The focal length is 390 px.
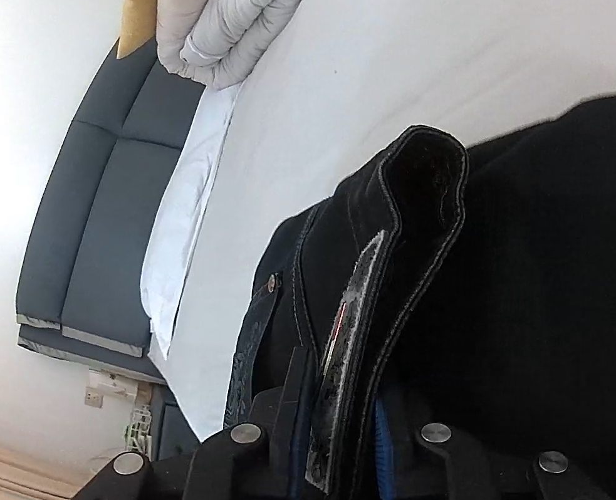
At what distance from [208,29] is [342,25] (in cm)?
68.2

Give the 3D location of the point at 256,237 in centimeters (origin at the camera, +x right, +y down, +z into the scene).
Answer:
(-6.2, -1.5, 46.4)

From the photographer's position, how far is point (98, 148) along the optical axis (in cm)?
147.6

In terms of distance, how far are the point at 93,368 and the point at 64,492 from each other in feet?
1.97

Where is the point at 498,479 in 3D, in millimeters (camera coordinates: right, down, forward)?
(39, 49, 63)

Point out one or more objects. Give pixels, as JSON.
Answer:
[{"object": "black pants", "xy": [568, 304]}]

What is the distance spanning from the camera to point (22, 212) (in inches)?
54.76

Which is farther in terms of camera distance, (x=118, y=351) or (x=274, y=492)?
(x=118, y=351)

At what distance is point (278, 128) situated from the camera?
526mm

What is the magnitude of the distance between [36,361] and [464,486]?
1896 mm

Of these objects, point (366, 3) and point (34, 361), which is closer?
point (366, 3)

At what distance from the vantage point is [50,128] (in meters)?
1.48

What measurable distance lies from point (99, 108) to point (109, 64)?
247 millimetres

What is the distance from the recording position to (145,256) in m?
1.32

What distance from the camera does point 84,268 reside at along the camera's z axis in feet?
4.58

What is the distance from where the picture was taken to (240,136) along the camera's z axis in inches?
33.32

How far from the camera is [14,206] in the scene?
54.16 inches

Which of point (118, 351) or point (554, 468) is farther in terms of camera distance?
point (118, 351)
